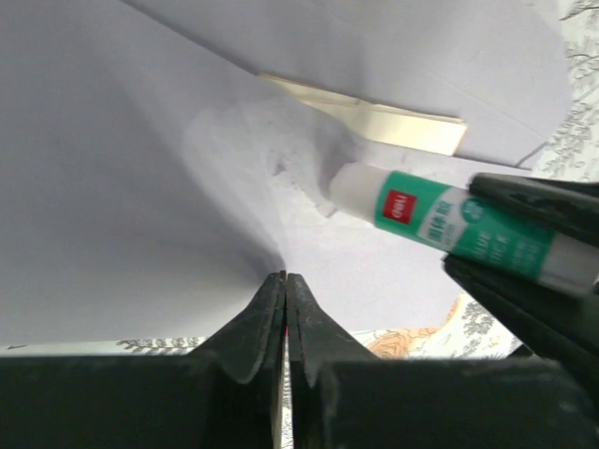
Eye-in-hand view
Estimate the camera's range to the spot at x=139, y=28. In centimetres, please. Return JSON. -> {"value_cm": 9.6}
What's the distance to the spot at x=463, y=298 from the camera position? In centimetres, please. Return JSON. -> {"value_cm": 24.1}
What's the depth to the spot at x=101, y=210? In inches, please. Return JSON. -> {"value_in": 4.4}
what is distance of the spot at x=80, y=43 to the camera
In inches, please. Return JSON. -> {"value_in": 3.6}
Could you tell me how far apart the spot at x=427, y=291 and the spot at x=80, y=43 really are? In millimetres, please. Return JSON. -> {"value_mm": 181}
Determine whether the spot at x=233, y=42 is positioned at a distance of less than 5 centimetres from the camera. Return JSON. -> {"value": false}
